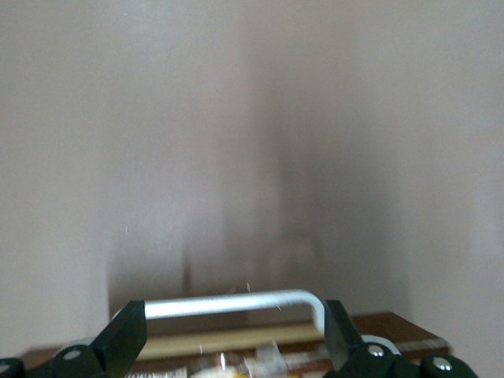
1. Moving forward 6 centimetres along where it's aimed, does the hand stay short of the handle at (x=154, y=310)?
Yes
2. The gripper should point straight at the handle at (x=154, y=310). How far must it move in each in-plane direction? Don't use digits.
Nine centimetres left, then six centimetres down
